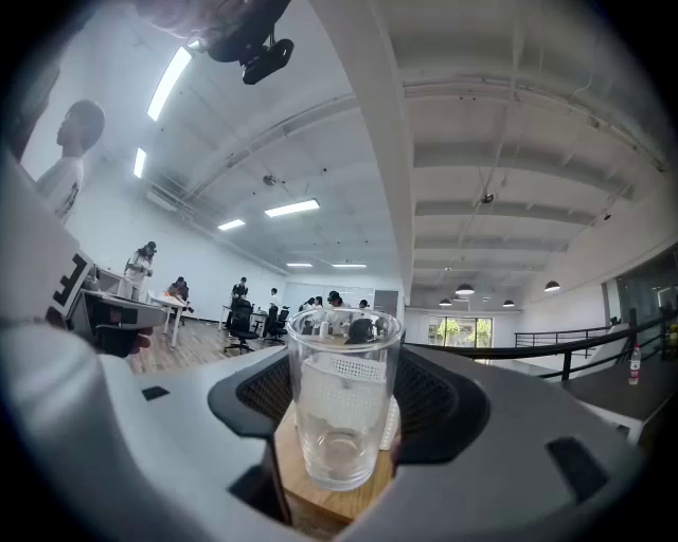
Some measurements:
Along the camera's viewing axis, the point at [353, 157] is 2.44 meters out.
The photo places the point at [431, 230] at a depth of 4.05 meters.
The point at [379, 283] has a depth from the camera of 5.95 meters.
